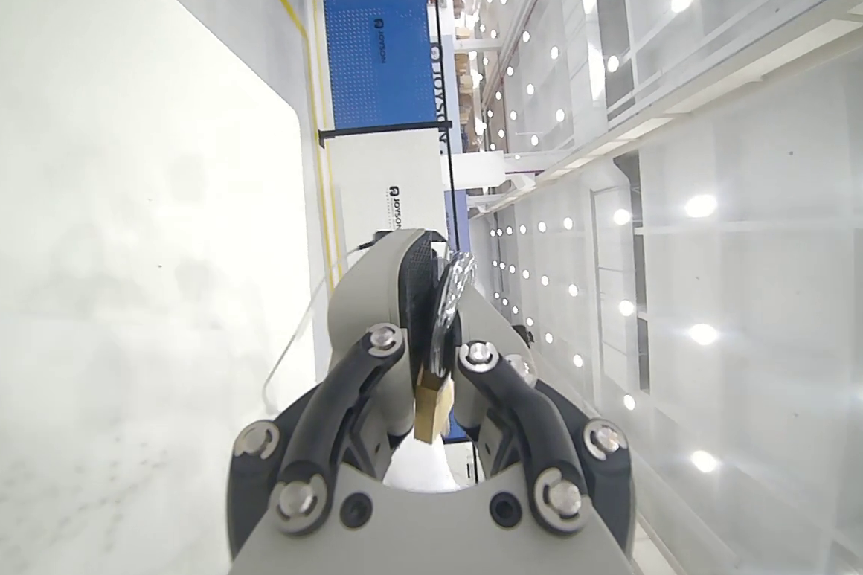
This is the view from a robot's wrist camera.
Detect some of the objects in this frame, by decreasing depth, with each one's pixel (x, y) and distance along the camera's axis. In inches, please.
ceiling light: [703, 460]; 242.6 in
ceiling light: [704, 335]; 237.8 in
ceiling light: [702, 205]; 233.1 in

